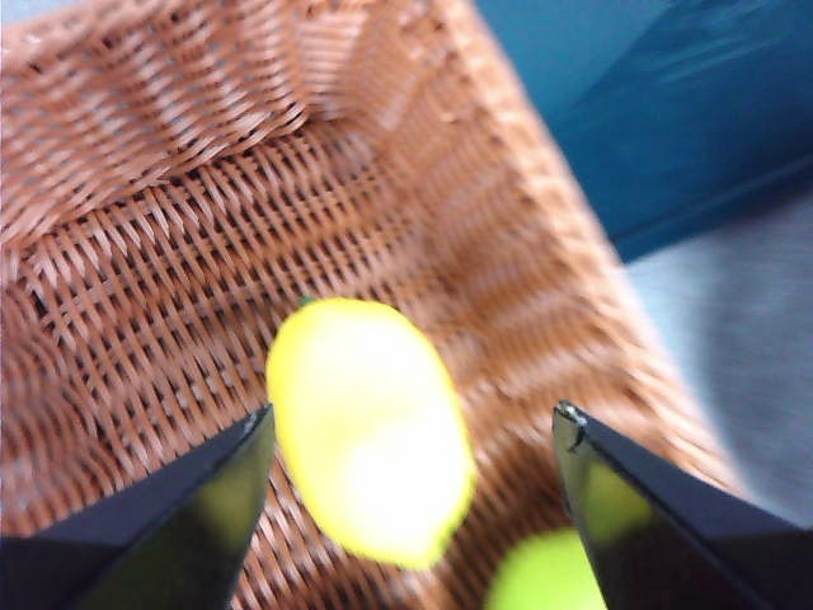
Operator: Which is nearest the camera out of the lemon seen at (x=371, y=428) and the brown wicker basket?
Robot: The lemon
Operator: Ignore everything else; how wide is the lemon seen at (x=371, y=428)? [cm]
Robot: 5.2 cm
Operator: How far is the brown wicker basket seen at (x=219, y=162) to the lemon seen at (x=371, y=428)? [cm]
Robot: 12.0 cm
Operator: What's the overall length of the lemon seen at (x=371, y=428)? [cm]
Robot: 7.8 cm
